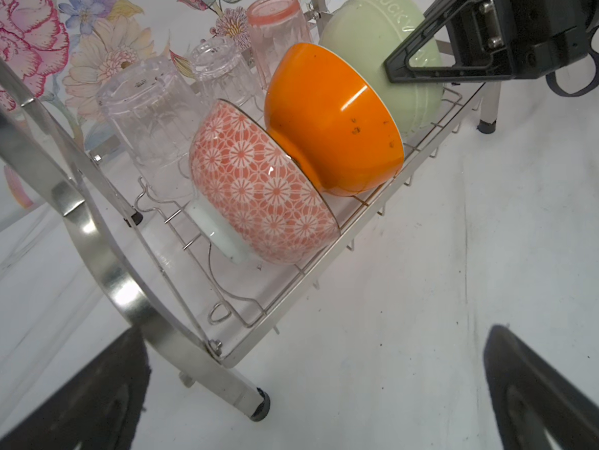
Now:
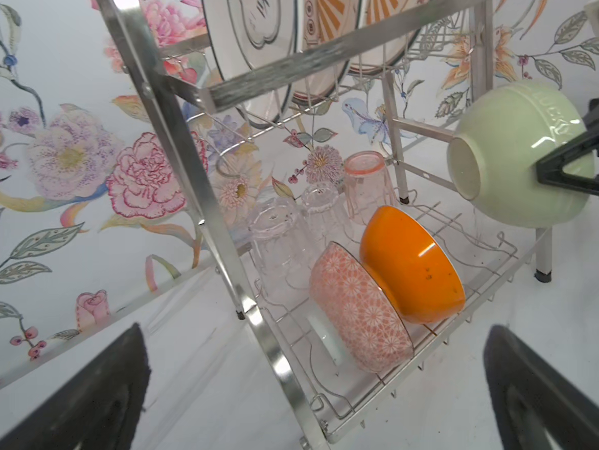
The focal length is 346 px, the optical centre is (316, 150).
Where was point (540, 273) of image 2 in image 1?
[485, 123]
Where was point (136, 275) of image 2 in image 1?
out of view
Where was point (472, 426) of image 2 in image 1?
[415, 302]
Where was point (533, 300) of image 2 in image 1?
[481, 152]
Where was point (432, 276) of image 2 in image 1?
[360, 128]
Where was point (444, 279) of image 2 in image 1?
[377, 130]
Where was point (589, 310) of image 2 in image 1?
[542, 157]
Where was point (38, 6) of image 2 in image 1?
out of view
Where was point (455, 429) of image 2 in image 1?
[395, 308]
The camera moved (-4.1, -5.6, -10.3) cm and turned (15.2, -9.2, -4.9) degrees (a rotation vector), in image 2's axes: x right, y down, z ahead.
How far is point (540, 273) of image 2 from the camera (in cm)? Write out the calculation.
Same point in image 1: (485, 123)
Lens distortion: small, but non-square pixels can throw off triangulation
Estimated depth ~ 40.8 cm
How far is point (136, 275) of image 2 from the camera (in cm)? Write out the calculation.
Same point in image 1: out of view, so can't triangulate
Estimated depth ~ 56.8 cm
